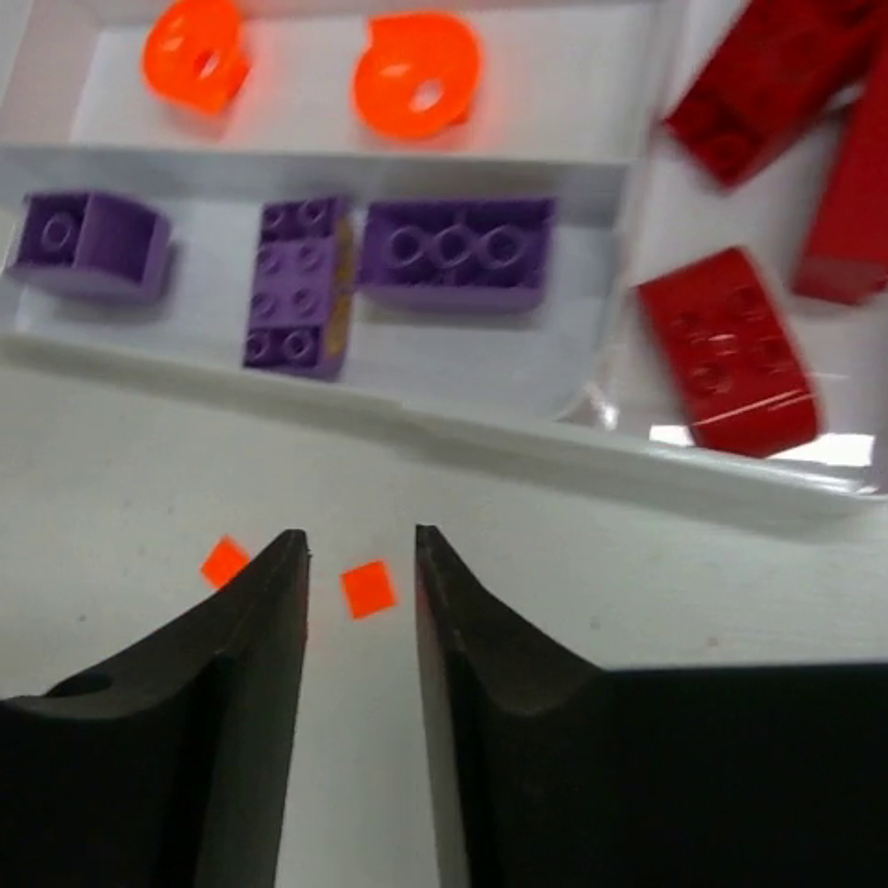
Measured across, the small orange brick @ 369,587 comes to 0.016 meters.
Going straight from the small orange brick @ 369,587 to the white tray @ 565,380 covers 0.094 meters.
